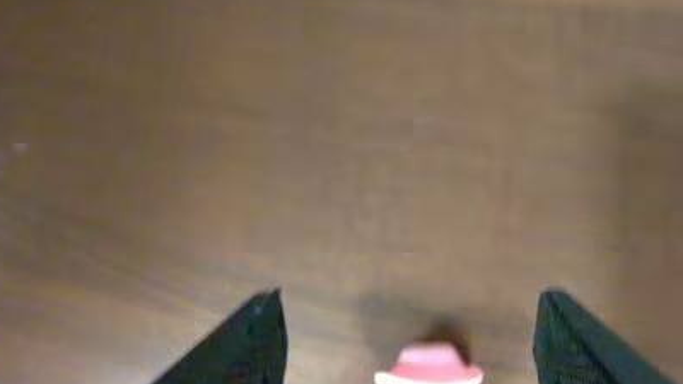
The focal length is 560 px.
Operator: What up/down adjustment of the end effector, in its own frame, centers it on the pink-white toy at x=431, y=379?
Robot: down: 0.213 metres
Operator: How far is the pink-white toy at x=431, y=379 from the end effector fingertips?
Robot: 0.267 metres
